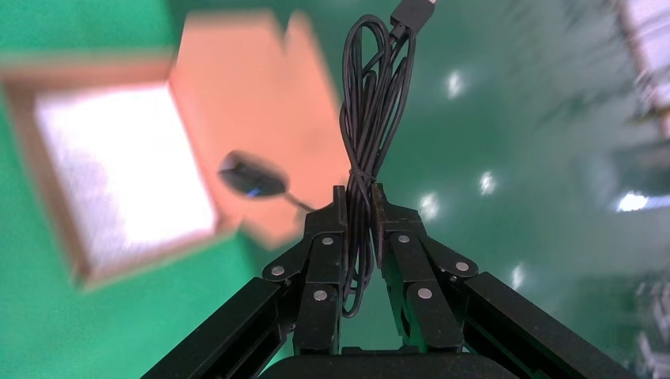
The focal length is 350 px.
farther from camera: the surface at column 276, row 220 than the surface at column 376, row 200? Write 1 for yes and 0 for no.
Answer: 1
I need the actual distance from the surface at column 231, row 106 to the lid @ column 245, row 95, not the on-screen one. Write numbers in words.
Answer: three centimetres
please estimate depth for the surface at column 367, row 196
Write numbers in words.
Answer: fourteen centimetres
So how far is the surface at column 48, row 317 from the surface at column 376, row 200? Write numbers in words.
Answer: forty centimetres
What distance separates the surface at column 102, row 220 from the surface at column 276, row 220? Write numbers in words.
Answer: twenty-one centimetres
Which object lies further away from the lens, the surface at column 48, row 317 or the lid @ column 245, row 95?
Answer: the lid @ column 245, row 95
